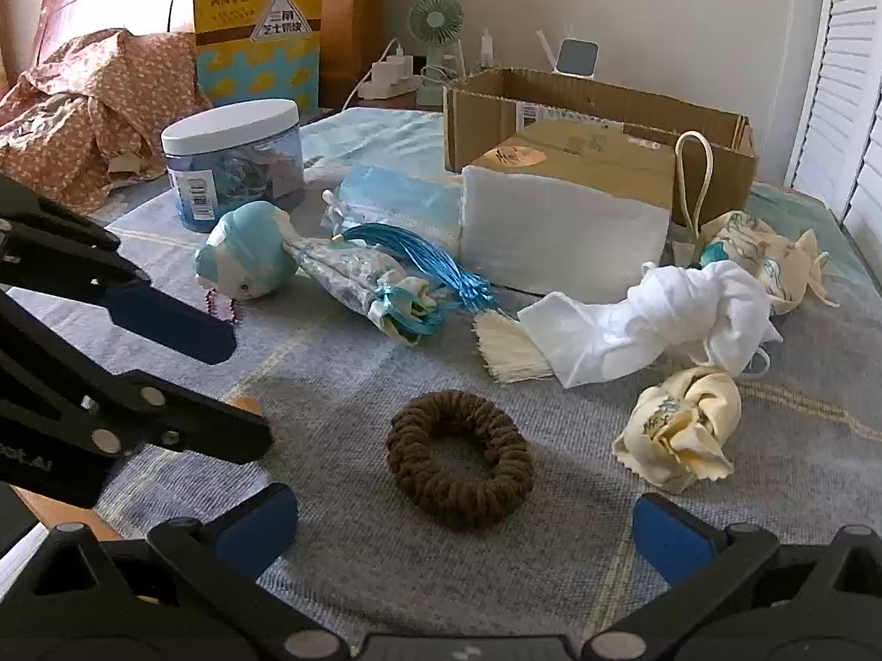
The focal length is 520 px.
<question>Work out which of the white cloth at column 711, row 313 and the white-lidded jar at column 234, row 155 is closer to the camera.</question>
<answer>white cloth</answer>
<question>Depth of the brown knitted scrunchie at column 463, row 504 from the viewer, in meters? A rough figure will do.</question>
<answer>0.14</answer>
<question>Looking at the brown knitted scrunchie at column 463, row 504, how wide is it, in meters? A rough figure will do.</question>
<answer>0.05</answer>
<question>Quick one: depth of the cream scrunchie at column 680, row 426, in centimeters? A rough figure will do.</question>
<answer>15</answer>
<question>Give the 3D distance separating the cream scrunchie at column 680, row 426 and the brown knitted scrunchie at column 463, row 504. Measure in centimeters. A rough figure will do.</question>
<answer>7</answer>
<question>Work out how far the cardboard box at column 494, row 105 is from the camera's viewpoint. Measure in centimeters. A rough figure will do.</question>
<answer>33</answer>
